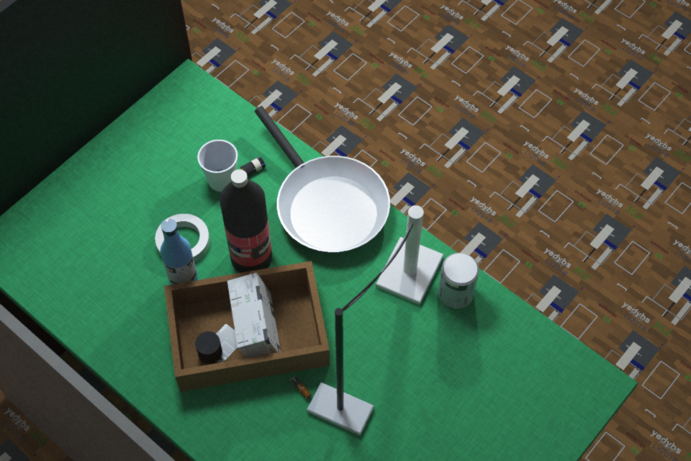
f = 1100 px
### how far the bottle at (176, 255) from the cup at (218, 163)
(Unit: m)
0.3 meters

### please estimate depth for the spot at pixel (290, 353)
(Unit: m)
2.1 meters

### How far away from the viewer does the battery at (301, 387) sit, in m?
2.2 meters

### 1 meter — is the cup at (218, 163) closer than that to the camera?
No

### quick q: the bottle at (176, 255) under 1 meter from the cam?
No

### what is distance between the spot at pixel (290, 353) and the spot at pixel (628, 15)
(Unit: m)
2.0 meters

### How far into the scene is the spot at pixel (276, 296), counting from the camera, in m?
2.3 meters

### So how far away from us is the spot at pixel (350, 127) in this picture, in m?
3.3 meters

